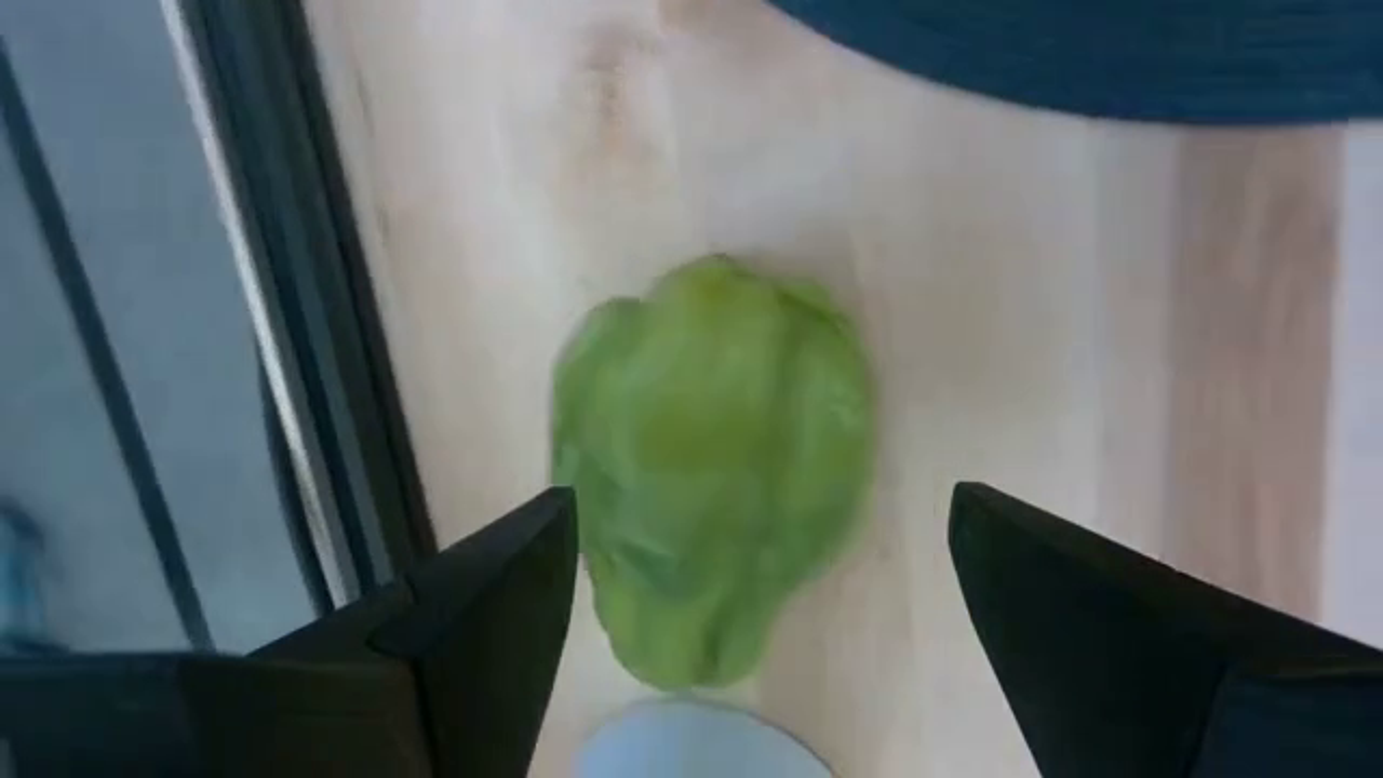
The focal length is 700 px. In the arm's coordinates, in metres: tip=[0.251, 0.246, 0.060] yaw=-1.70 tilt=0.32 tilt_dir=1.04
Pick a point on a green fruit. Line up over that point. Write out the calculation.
Green fruit: at (714, 467)
Where the gripper would land: (785, 480)
Gap right in the image ≈ -0.012 m
Gap up in the image ≈ 0.004 m
Image right, in the arm's axes = (cos(yaw), sin(yaw)) = (cos(-1.70), sin(-1.70)) = (-0.129, -0.992)
Image up, in the arm's axes = (-sin(yaw), cos(yaw)) = (0.992, -0.129)
Move = gap right * image right + gap up * image up = -0.012 * (-0.129, -0.992) + 0.004 * (0.992, -0.129) = (0.006, 0.011) m
New position = tip + move = (0.251, 0.246) + (0.006, 0.011) = (0.257, 0.257) m
Length of the move = sqrt(0.006^2 + 0.011^2) = 0.013 m
Lined up before the move (within 0.02 m)? 0.013 < 0.02, so yes
